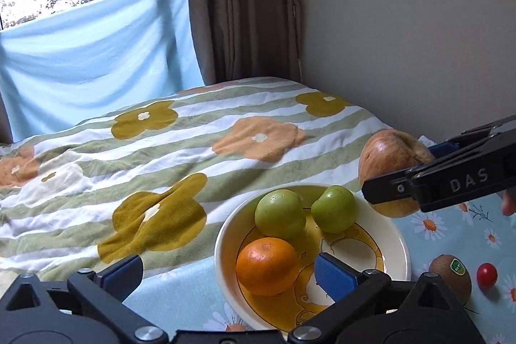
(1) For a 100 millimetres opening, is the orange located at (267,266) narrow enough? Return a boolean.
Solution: True
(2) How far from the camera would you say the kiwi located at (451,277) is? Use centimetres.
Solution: 19.3 centimetres
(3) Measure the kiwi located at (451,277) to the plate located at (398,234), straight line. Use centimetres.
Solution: 8.0 centimetres
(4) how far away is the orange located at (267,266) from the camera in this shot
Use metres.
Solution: 0.219 metres
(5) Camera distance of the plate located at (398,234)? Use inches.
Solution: 9.5 inches
